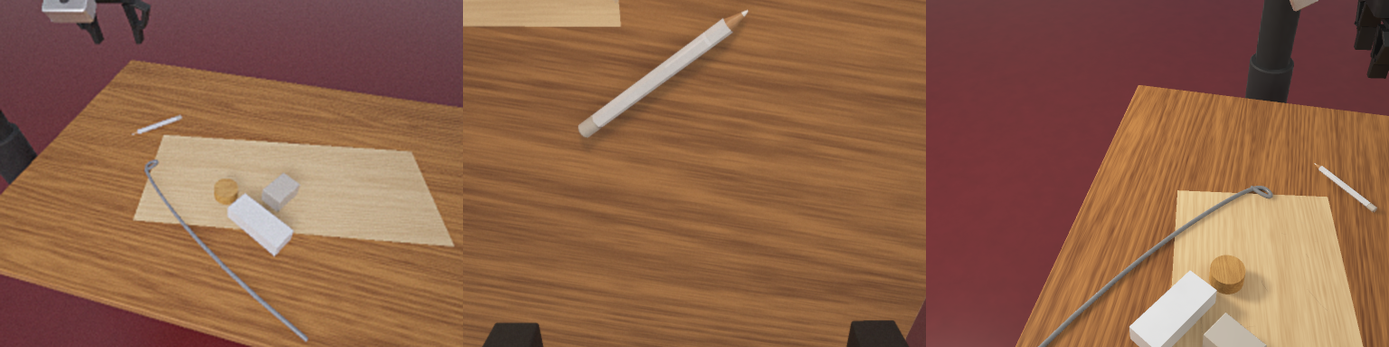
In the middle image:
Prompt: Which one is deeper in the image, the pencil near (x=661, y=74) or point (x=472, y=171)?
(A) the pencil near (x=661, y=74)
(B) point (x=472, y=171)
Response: (B)

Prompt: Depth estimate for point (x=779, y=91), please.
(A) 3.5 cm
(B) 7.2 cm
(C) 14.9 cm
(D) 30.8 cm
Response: (D)

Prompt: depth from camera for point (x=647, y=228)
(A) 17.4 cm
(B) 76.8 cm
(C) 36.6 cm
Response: (C)

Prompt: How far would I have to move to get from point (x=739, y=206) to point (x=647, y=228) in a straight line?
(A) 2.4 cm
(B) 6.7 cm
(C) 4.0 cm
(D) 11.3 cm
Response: (B)

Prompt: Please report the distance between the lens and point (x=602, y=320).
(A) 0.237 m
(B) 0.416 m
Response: (B)

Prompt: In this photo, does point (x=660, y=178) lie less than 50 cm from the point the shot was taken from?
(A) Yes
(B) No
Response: (A)

